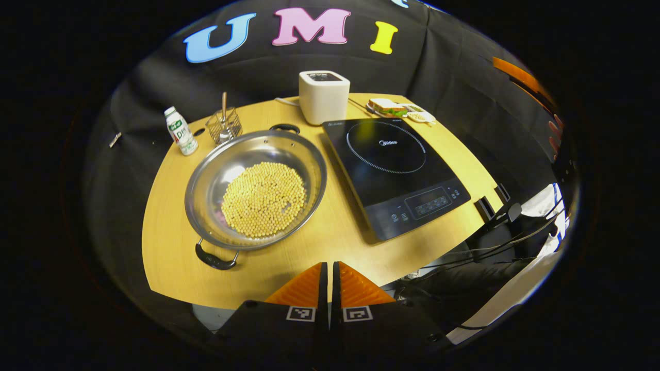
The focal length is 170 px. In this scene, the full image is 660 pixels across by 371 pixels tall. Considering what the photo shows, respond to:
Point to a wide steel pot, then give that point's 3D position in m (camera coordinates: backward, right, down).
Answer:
(256, 190), at (-0.305, -0.146, 0.004)

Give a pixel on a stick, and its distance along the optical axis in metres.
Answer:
(225,124), 0.347 metres

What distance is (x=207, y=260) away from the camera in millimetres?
187

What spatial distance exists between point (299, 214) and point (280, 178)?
10.3 centimetres

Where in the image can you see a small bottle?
(178, 131)

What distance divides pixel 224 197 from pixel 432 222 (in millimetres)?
433

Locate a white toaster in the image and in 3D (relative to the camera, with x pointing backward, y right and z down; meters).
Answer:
(323, 95), at (-0.373, -0.016, -0.285)

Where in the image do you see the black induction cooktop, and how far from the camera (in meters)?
[394,172], 0.304 meters

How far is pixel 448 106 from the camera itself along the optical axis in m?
0.77

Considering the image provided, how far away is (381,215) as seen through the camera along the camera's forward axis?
0.819ft

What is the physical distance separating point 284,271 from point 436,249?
283 millimetres

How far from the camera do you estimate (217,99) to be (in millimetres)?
524

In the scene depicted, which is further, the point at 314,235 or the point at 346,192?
the point at 346,192

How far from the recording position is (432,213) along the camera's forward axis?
0.25 m

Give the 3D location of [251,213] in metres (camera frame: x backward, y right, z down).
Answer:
(-0.277, -0.143, 0.050)

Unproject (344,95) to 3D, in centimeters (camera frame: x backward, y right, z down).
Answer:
(-39.1, 4.1, -29.7)

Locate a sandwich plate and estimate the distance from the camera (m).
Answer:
[392, 107], 0.486 m

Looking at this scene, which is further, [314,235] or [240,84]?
[240,84]

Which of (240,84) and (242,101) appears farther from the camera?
(242,101)

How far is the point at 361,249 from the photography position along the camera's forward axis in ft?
0.84

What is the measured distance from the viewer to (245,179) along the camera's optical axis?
320 mm

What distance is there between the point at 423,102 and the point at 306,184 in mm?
1202

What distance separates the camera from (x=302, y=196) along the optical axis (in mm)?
300
